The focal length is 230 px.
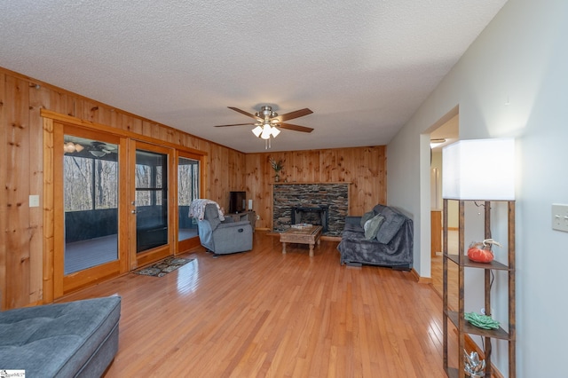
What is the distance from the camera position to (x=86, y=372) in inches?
53.8

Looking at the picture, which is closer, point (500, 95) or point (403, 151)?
point (500, 95)

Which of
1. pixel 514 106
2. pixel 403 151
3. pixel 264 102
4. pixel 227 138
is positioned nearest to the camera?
pixel 514 106

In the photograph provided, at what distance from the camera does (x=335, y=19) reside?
5.04 ft

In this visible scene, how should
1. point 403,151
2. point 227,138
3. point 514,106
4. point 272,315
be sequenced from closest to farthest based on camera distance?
1. point 514,106
2. point 272,315
3. point 403,151
4. point 227,138

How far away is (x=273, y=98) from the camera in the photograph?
281 cm

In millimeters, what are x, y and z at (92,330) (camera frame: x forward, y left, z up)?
(1429, 1197, -886)

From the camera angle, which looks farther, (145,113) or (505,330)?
(145,113)

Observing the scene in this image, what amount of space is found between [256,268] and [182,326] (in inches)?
64.9

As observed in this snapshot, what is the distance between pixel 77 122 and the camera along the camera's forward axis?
9.26 feet

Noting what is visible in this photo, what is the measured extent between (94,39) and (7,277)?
2.44 m

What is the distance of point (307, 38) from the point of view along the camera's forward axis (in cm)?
172

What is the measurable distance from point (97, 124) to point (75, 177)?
73 cm

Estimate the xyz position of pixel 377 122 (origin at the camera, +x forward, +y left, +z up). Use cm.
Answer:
(383, -157, 112)

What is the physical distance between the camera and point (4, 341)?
52.2 inches

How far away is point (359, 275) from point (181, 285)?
8.22ft

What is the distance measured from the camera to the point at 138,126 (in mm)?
3617

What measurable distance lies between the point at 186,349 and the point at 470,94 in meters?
3.02

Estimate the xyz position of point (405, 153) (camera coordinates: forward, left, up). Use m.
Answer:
(3.98, -2.11, 0.61)

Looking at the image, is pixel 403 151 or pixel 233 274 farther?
pixel 403 151

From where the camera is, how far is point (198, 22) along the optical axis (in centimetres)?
155

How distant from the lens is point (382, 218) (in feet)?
12.9

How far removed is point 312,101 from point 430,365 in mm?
2809
